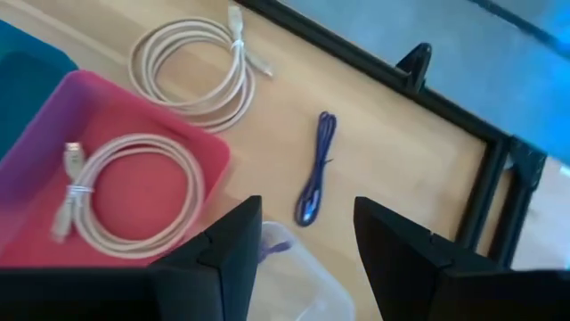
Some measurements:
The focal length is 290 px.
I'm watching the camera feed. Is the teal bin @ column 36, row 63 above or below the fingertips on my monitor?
above
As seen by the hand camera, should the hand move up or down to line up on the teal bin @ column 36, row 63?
up
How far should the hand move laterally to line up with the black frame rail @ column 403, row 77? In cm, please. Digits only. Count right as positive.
15.9
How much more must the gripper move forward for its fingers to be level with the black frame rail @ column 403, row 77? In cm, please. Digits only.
33.1
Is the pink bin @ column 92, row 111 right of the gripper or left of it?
left
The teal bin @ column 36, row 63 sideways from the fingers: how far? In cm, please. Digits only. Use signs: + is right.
-31.2
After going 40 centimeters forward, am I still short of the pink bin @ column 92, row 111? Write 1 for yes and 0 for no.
0
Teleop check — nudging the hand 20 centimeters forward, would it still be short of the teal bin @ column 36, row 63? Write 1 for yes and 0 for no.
1
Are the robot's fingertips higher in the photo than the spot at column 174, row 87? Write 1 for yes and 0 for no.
0
